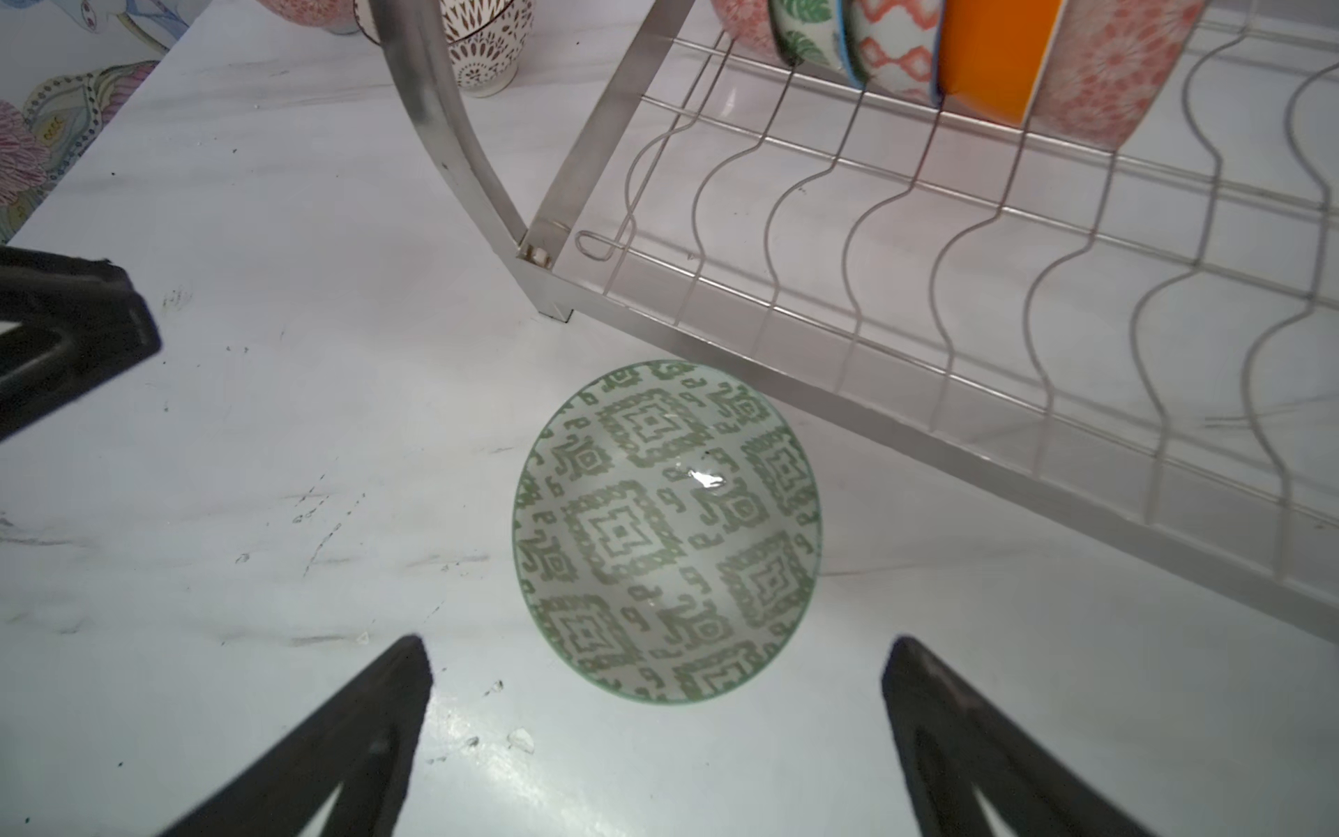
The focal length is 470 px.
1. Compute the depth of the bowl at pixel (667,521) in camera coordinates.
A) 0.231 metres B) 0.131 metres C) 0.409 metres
A) 0.231 metres
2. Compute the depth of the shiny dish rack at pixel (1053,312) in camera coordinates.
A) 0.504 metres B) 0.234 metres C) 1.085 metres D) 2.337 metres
B) 0.234 metres
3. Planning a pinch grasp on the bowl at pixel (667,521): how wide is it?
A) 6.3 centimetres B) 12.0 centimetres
B) 12.0 centimetres
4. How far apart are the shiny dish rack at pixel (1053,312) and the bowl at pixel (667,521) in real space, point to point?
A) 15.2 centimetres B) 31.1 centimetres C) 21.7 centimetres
C) 21.7 centimetres
